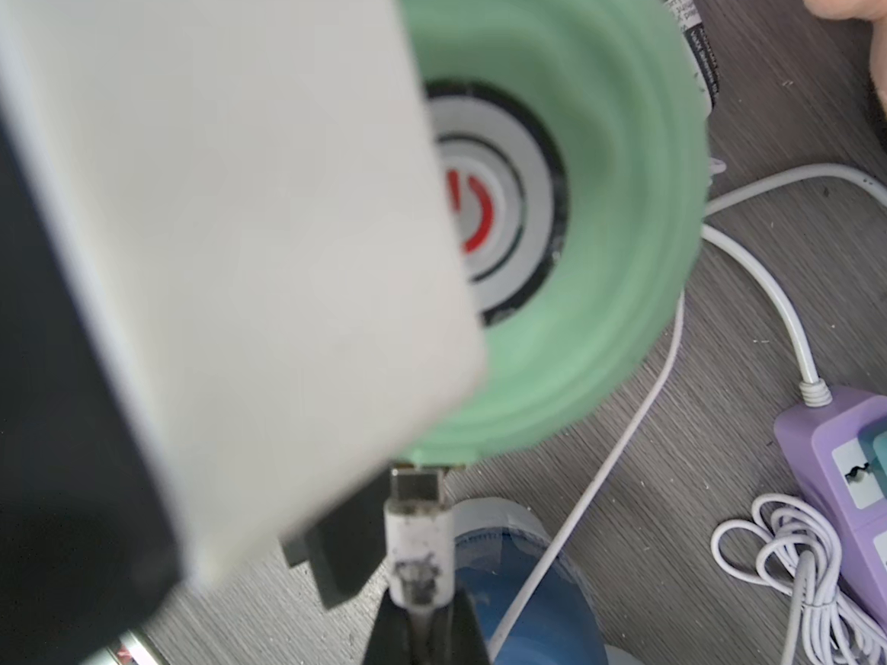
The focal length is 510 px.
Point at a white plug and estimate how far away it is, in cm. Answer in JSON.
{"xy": [417, 545], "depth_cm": 7.9}
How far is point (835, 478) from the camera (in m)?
0.269
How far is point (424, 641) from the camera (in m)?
0.079
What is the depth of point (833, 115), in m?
0.289
